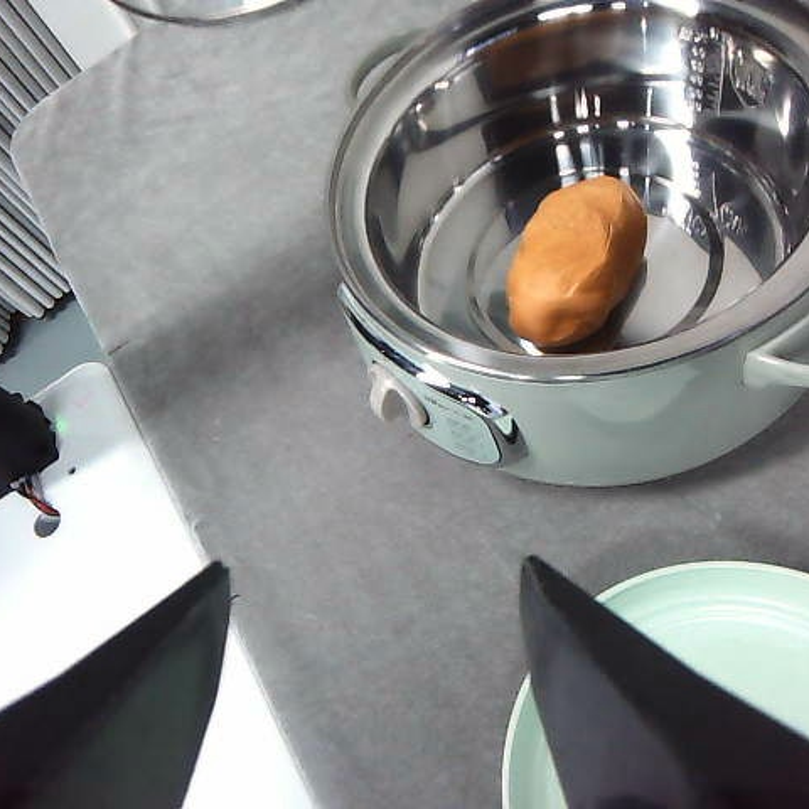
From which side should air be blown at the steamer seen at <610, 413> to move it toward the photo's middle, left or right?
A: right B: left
A
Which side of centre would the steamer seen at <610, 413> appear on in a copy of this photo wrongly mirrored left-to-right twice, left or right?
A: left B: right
B
